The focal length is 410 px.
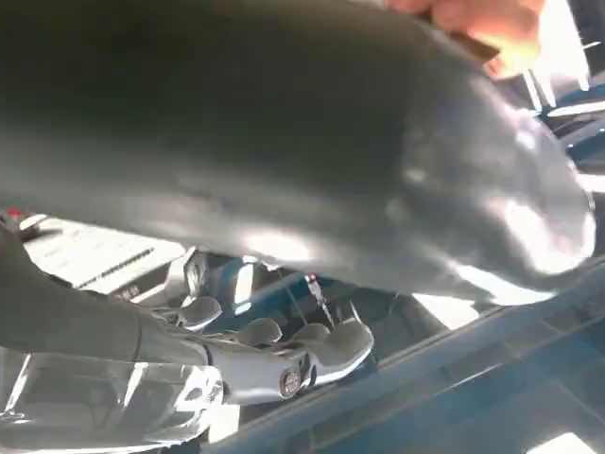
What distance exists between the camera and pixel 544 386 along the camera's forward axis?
85.25 inches

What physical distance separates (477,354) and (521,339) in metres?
0.24

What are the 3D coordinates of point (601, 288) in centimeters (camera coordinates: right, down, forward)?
(153.7, 32.0, 221.1)

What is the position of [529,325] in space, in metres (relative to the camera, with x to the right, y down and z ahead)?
(1.171, 0.512, 2.193)

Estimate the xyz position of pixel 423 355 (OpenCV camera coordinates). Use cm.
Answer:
(62.7, 66.8, 217.1)

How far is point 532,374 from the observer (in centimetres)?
217.7

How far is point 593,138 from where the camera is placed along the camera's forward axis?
3.82 meters

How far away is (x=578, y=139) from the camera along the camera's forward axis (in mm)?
3856

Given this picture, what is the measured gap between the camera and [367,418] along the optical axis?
86.85 inches

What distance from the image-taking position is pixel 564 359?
2.17m

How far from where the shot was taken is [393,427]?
7.250 ft

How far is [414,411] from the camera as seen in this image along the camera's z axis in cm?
220.3

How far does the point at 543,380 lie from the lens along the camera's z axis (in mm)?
2169
